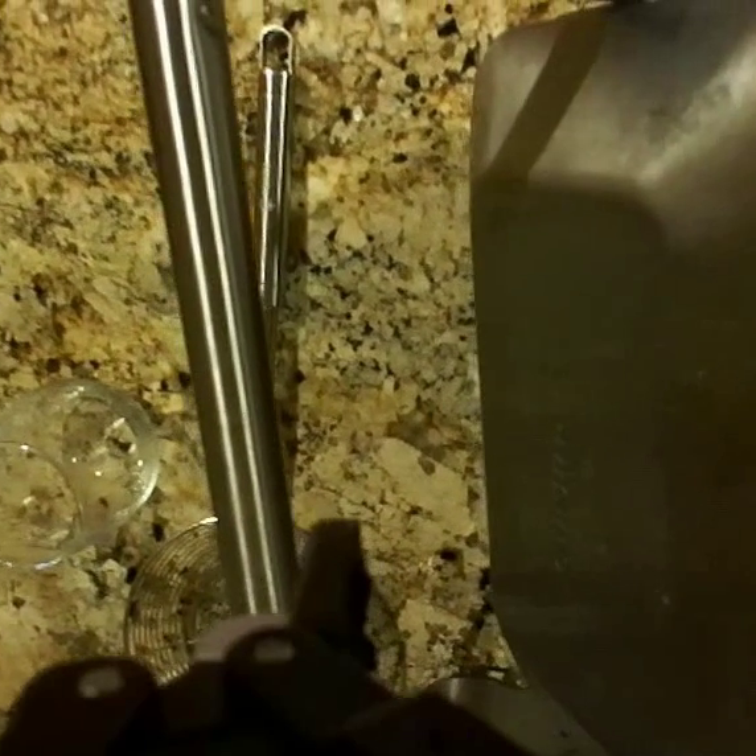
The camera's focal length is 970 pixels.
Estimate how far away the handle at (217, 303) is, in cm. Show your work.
Actual span ~ 1.8 cm
Edge pixels: (180, 309), (259, 298)
Span in the image = sqrt((259 - 180)**2 + (309 - 298)**2) = 80 px
Distance from the camera = focal length * actual span / span in the image = 970 * 1.8 / 80 = 21.8 cm
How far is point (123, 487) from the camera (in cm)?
57.0
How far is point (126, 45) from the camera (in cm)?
48.8
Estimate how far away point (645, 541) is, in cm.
29.0
